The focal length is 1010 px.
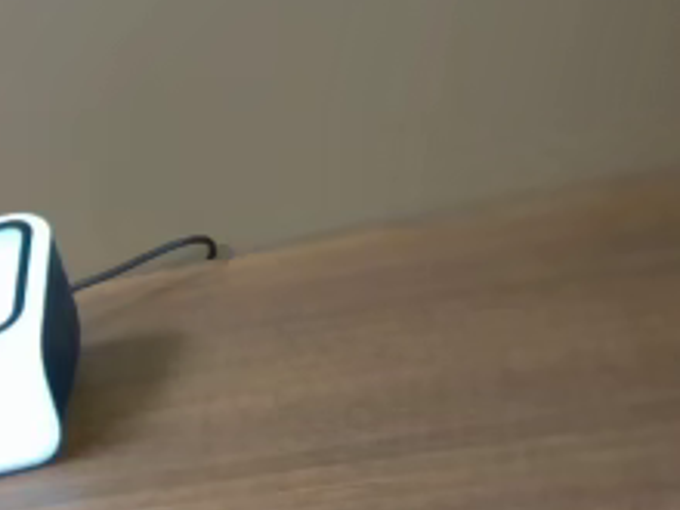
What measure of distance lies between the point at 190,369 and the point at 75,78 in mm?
199

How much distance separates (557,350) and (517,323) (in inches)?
1.26

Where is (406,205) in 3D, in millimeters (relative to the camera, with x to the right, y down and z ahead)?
(41, -31, 635)

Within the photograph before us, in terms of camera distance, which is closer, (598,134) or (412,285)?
(412,285)

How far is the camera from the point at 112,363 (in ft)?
1.793

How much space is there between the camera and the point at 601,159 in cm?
62.2

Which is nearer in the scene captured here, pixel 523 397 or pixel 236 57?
pixel 523 397

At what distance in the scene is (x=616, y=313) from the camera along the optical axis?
48.5 centimetres

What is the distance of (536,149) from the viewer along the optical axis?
24.37 inches

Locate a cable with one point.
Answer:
(156, 258)

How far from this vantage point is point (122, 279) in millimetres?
648

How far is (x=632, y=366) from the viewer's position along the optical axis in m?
0.443

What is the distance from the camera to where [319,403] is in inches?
18.45

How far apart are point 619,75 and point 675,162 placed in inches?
2.65

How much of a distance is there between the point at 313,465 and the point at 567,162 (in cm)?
28.6

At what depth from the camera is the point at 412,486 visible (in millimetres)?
401

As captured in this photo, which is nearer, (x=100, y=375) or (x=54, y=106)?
(x=100, y=375)

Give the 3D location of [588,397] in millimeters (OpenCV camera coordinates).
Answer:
(104, 60, 431)
